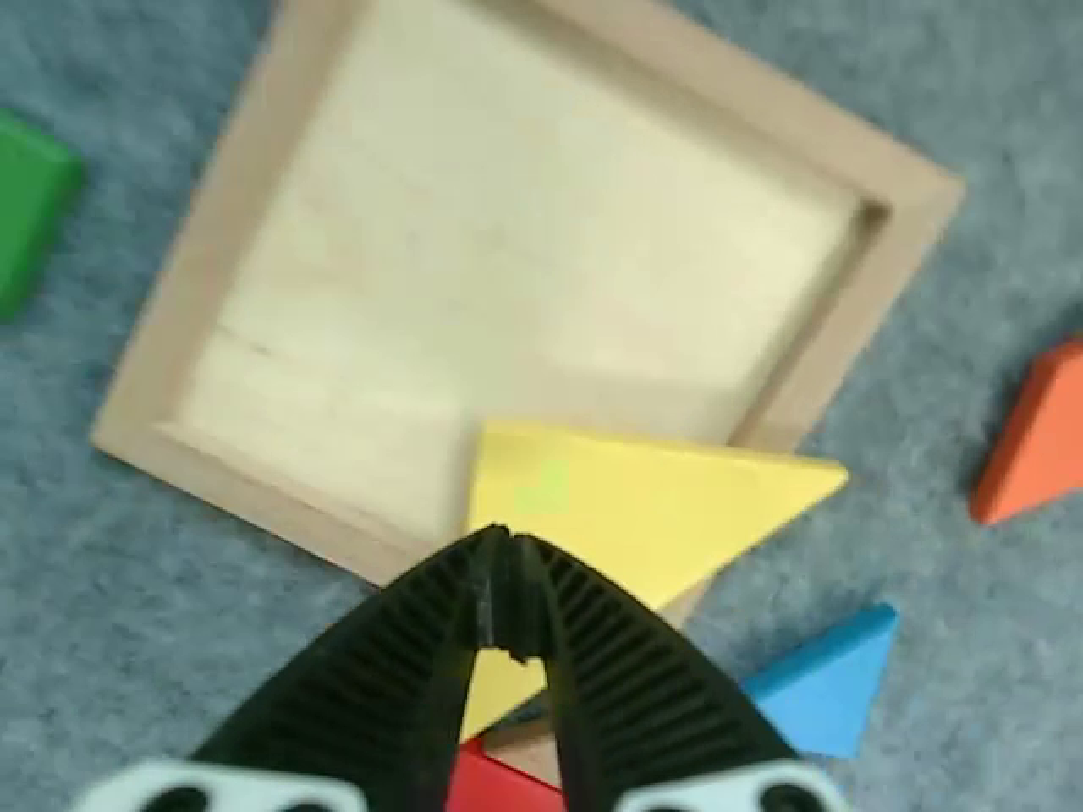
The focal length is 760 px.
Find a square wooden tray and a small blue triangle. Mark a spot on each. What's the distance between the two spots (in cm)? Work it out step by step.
Square wooden tray: at (550, 210), depth ≈ 14.4 cm
Small blue triangle: at (818, 694), depth ≈ 15.7 cm
Difference in the image plane ≈ 11.0 cm
Depth difference = 15.7 - 14.4 = 1.3 cm
Straight-line distance = sqrt(difference in the image plane^2 + depth difference^2) = sqrt(11.0^2 + 1.3^2) = 11.1 cm
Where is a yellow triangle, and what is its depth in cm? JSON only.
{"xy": [655, 515], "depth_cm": 14.4}
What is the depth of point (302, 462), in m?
0.15
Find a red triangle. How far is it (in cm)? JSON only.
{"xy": [1036, 464], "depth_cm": 14.5}
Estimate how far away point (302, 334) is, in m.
0.15
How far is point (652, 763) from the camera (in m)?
0.08
